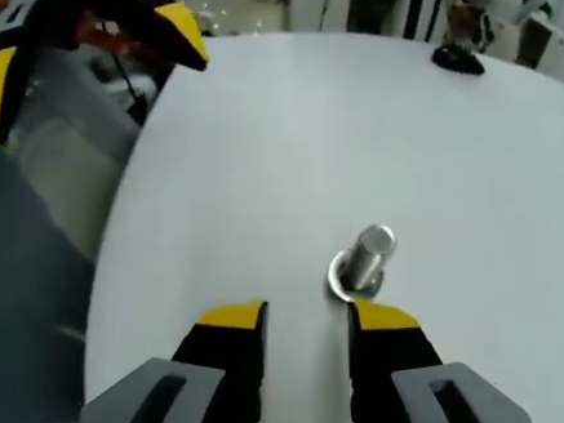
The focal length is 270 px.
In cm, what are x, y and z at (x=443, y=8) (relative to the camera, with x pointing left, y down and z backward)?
(-113.7, -141.6, -127.5)

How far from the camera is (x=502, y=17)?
95.7 centimetres

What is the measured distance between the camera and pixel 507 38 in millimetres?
1029

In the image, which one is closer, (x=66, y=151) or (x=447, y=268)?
(x=447, y=268)

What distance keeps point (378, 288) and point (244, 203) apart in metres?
0.120

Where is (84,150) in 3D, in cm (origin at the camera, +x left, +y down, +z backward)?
(20.2, -5.5, -22.0)

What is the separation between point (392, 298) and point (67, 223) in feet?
0.909

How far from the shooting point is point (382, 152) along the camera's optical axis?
24.1 centimetres

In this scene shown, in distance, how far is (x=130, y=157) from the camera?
253mm

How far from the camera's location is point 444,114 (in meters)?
0.275

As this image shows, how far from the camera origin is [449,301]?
0.163 metres

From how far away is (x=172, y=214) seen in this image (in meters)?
0.213

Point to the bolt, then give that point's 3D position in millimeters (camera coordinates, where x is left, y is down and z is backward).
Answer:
[368,257], at (-39, 22, -121)

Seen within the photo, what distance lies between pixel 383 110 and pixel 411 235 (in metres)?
0.158

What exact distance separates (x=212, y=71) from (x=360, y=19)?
1.761m

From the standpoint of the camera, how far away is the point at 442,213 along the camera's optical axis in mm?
203

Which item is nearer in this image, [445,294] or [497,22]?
[445,294]

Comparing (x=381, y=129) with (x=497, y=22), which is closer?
(x=381, y=129)
